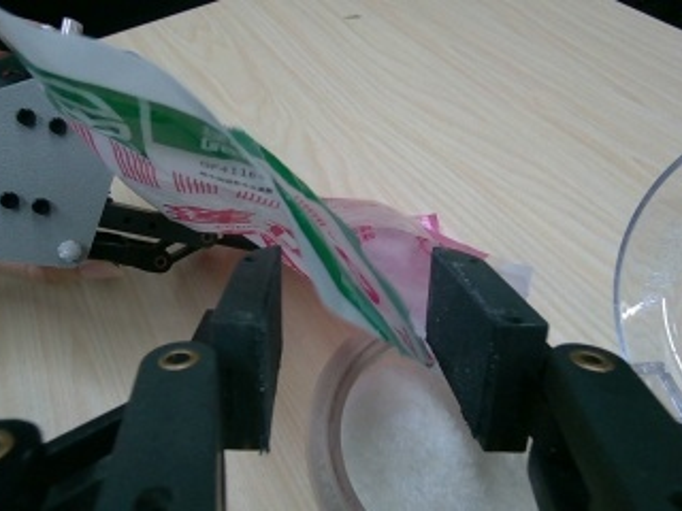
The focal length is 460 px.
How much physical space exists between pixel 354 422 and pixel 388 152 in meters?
0.230

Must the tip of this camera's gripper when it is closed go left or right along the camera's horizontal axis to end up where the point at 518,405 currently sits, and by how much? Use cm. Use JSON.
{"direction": "right", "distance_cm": 2.7}

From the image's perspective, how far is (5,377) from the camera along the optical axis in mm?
229

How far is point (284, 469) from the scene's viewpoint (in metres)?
0.206

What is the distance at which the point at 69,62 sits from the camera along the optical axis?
0.085 metres

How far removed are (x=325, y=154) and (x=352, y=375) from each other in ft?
0.715

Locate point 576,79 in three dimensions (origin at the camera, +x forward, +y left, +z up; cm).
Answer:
(37.6, -18.6, 14.0)

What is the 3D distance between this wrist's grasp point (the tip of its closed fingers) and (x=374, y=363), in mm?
40

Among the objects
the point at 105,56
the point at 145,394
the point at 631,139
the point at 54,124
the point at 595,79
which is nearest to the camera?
the point at 145,394

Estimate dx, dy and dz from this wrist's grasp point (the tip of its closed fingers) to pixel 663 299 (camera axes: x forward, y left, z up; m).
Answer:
(0.009, -0.079, -0.003)

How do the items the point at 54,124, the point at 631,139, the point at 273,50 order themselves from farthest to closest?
the point at 273,50
the point at 631,139
the point at 54,124

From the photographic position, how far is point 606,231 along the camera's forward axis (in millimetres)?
285

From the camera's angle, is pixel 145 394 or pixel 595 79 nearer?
pixel 145 394

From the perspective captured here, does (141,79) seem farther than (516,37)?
No

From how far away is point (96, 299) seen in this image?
0.844 feet

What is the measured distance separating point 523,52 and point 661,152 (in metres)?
0.142

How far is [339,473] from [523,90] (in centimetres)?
34.0

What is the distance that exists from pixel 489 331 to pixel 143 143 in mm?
83

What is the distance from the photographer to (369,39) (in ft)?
1.364

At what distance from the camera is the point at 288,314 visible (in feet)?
0.828

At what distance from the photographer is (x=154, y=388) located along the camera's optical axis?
2.43 inches

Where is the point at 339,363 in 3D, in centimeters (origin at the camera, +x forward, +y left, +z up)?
(13.7, 0.0, -3.2)

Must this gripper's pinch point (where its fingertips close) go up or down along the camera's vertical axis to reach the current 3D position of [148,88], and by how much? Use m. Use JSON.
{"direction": "up", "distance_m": 0.042}

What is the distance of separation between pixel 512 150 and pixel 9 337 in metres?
0.335

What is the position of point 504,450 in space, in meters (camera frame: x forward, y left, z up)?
(0.083, -0.029, -0.035)

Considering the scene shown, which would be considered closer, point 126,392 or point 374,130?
point 126,392

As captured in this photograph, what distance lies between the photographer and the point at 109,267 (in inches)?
7.49
